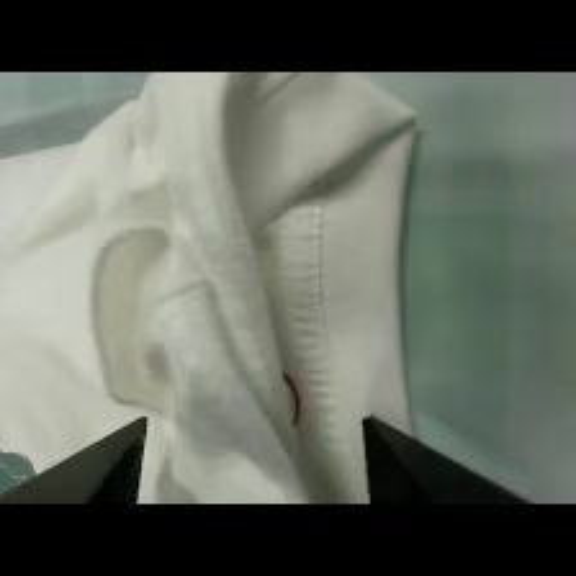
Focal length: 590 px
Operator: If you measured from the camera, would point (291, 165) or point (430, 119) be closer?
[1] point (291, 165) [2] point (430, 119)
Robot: 2
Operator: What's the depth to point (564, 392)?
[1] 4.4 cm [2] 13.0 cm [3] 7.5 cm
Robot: 2
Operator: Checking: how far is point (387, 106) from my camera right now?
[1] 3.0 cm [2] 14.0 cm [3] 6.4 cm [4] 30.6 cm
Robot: 2
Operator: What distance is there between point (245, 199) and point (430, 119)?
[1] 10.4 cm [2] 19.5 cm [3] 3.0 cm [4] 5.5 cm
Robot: 4
